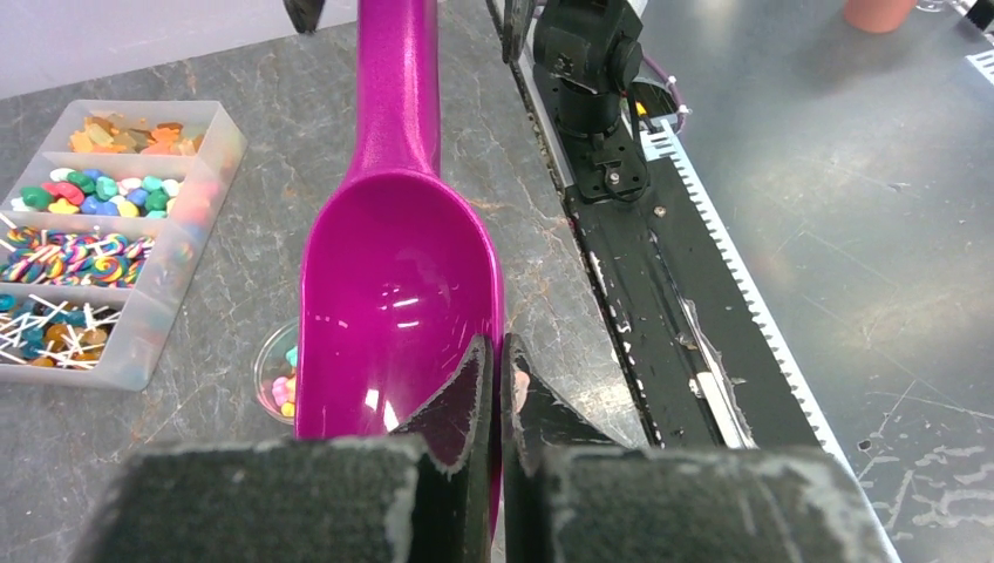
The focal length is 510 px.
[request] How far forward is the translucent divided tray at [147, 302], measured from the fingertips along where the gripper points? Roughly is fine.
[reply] approx. 18 cm
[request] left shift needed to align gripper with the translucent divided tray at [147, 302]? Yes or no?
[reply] yes
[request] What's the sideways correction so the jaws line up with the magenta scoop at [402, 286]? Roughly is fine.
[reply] 3 cm left
